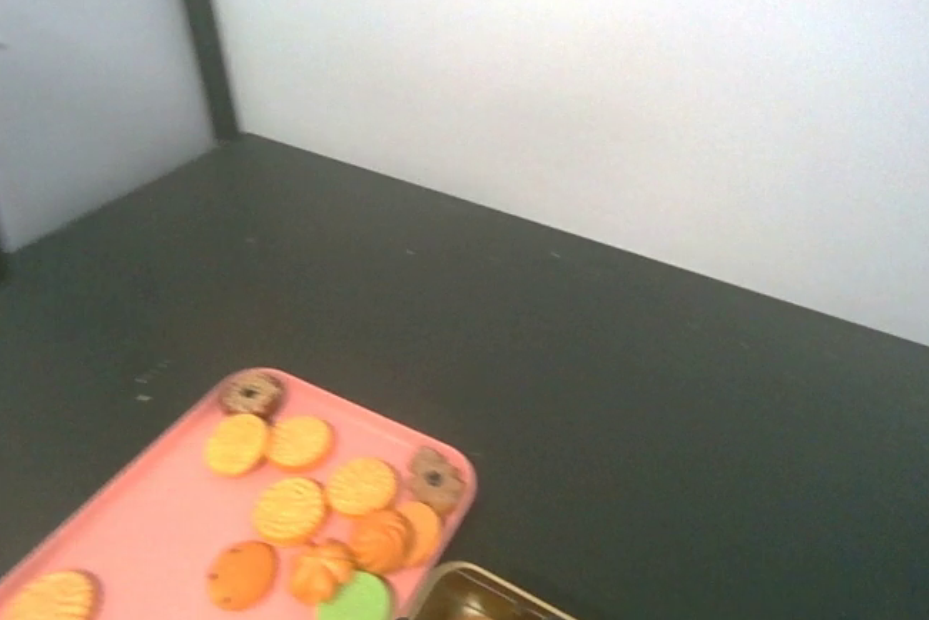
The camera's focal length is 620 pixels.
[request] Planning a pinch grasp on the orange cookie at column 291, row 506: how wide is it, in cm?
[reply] Maybe 5 cm.
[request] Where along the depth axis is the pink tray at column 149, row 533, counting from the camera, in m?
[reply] It's about 0.40 m away.
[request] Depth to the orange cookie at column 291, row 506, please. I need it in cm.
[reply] Its depth is about 41 cm.
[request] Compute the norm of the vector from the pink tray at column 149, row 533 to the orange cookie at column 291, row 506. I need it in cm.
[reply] My estimate is 9 cm.
